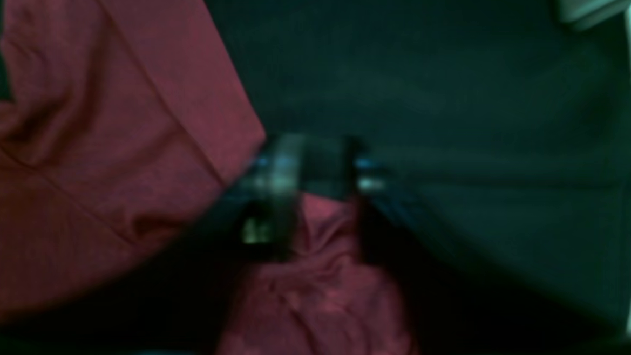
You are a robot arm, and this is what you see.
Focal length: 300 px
What's the length of the vector from the spot at [583, 186] to the spot at [349, 9]? [cm] No need to be exact. Format: JSON
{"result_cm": 19}
What's the length of the vector from the spot at [492, 206] to the spot at [524, 261]? [cm] No need to be exact. Format: JSON
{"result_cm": 4}
What's the length of the vector from the spot at [292, 62] to the spot at [371, 34]? [cm] No need to be exact. Format: JSON
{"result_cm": 5}
does the spot at [292, 62] sit further than 10 centimeters away from the lens
Format: JSON
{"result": true}
Give the depth of the spot at [583, 20] relative to the camera. [cm] No need to be exact. Format: JSON
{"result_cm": 18}
What's the depth to the spot at [349, 9]? [cm] No need to be exact. Format: JSON
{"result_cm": 18}
